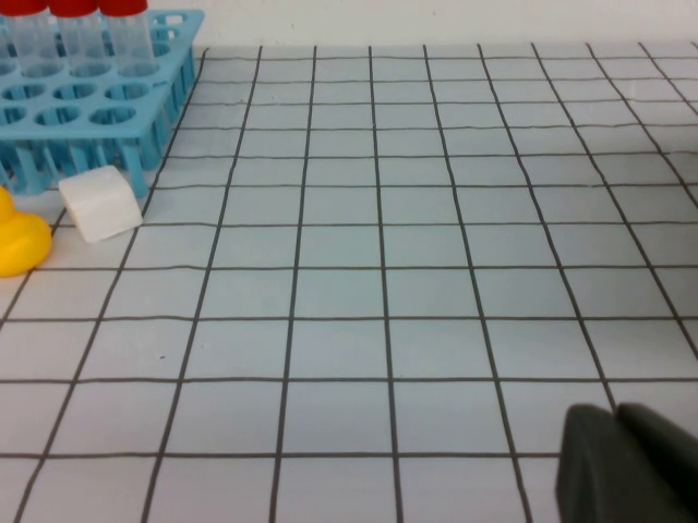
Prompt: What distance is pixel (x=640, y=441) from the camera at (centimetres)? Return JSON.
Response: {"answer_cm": 9.6}

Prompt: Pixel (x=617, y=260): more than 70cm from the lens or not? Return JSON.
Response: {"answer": false}

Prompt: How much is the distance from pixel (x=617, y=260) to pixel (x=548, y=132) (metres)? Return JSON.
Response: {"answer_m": 0.137}

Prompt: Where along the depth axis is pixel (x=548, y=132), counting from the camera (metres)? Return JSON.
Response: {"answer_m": 0.465}

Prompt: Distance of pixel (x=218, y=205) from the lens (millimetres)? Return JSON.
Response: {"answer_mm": 393}

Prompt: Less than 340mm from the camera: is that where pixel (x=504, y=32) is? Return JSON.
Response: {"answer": false}

